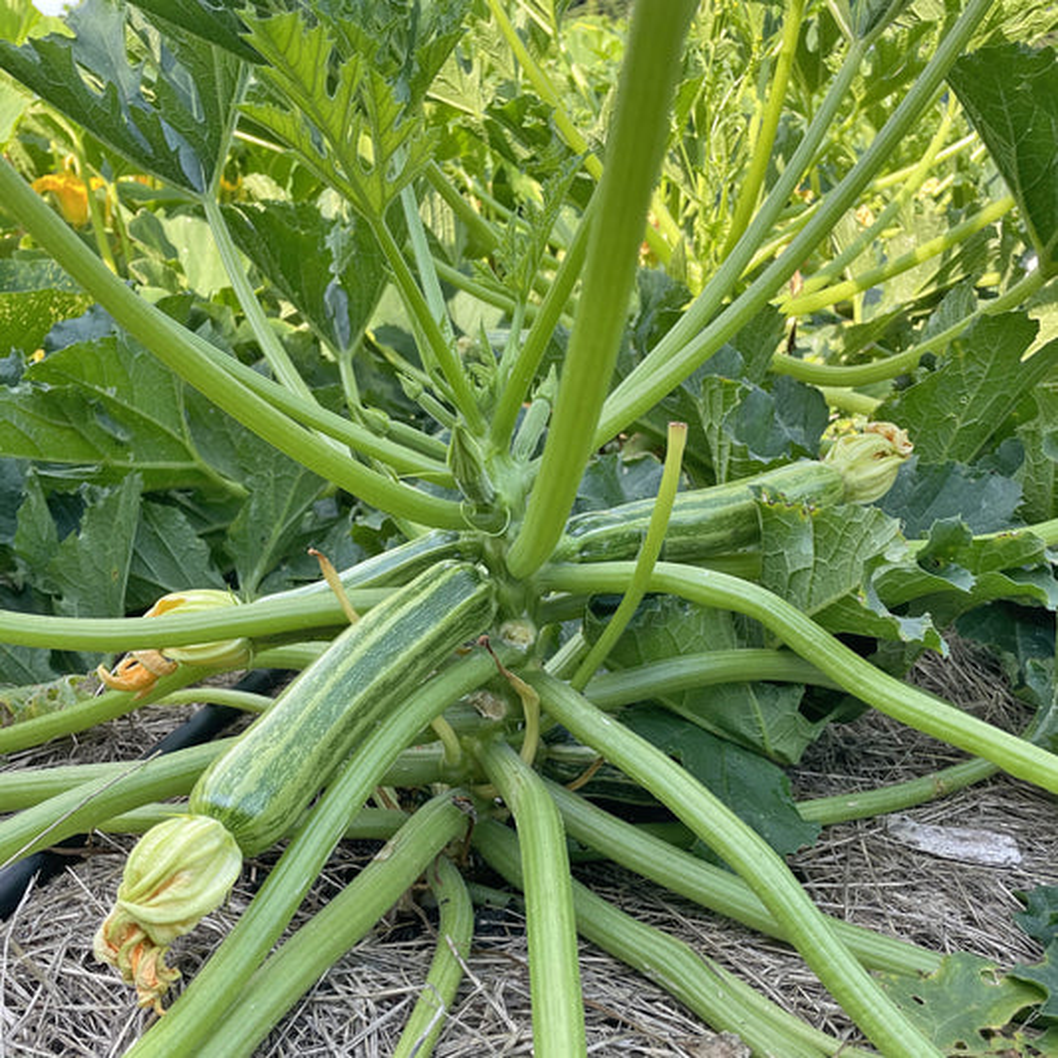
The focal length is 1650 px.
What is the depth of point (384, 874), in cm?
87.4
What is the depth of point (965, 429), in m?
1.08
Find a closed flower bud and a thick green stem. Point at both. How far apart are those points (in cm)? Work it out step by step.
Closed flower bud: at (165, 898), depth ≈ 74.0 cm
Thick green stem: at (743, 864), depth ≈ 79.0 cm
Difference in the image plane ≈ 26.5 cm
Depth difference = 79.0 − 74.0 = 5.0 cm
Total distance = √(difference in the image plane² + depth difference²) = √(26.5² + 5.0²) = 27.0 cm
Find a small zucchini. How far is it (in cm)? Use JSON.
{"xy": [340, 701], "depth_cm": 82.0}
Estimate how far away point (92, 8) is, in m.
1.03
